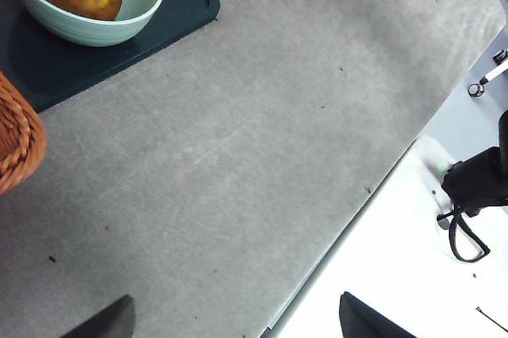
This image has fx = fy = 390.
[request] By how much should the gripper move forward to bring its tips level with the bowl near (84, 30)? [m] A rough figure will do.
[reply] 0.23 meters
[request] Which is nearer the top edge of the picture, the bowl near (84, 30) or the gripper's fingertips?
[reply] the bowl near (84, 30)
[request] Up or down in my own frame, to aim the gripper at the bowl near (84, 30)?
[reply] up
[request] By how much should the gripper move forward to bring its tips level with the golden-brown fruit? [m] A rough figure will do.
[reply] 0.26 meters
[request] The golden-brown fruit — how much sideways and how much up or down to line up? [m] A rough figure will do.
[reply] 0.11 meters left, then 0.11 meters up
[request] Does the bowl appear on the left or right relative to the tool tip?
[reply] left
